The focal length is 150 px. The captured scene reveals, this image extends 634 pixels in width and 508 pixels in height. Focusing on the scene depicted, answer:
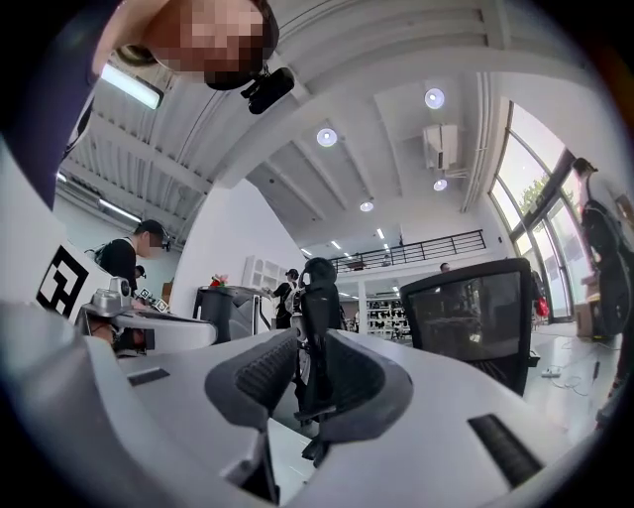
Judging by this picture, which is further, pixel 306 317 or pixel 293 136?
pixel 293 136

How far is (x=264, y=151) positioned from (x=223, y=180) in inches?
28.08

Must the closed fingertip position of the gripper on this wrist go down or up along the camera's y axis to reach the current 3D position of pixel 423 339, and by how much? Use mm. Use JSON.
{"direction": "down", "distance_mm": 280}

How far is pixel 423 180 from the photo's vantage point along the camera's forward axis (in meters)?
4.456

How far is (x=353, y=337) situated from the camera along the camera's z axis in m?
0.087

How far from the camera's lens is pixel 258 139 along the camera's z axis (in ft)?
3.825

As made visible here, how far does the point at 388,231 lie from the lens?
5.463 metres

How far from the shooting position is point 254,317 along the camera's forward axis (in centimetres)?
130.0

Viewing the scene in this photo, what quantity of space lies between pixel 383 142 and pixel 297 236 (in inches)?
214.80

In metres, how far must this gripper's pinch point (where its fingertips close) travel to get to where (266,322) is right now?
1.554

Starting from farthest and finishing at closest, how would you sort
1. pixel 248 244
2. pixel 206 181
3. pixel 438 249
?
pixel 438 249 → pixel 248 244 → pixel 206 181

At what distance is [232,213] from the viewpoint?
2.559m

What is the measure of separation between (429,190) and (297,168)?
5.001 m

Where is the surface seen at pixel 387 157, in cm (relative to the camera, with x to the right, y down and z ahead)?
(241.6, -326.0, 409.2)

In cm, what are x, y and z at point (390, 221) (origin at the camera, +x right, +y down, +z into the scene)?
(301.0, -137.0, 542.3)

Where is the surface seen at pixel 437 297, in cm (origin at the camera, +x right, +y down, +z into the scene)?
(42.0, 13.8, 41.7)

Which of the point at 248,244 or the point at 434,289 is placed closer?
the point at 434,289

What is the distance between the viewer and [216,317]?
109.4 centimetres

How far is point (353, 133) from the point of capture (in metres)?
3.551

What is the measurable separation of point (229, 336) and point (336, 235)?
5.982 metres

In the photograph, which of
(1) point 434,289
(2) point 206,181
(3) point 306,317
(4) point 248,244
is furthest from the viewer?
(4) point 248,244

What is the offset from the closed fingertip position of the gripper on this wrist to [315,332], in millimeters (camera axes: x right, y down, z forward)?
(14, 349, 634)

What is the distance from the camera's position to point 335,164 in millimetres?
4570

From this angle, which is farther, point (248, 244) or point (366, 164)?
point (366, 164)

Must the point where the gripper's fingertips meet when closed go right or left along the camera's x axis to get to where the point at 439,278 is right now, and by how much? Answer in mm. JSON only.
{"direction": "right", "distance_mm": 415}

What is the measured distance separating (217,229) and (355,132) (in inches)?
175.60

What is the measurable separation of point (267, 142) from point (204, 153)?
40.44 inches
